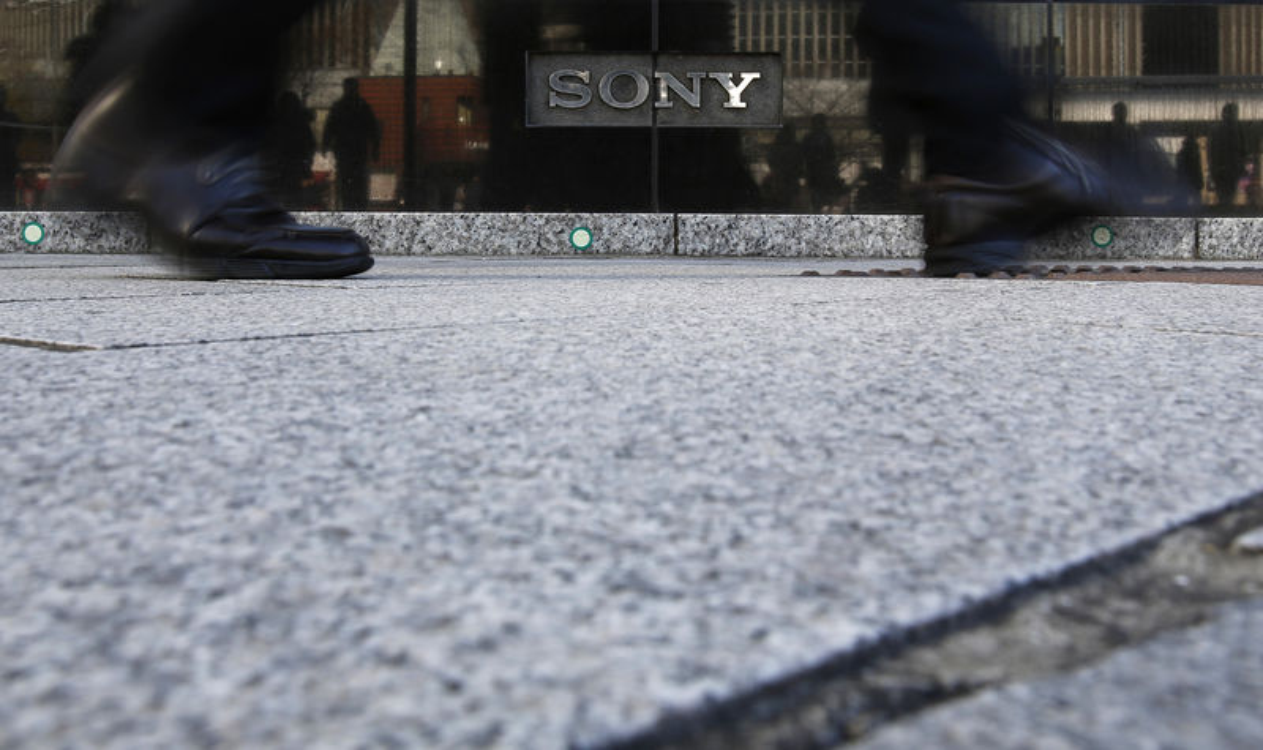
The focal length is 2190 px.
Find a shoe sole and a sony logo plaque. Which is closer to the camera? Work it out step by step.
Shoe sole: pixel (269, 267), depth ≈ 318.5 cm
Sony logo plaque: pixel (652, 90), depth ≈ 465.3 cm
Comparison: 318.5 < 465.3
Closer to the camera: shoe sole
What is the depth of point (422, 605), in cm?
199.6
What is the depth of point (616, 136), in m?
4.660
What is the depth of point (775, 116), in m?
4.683
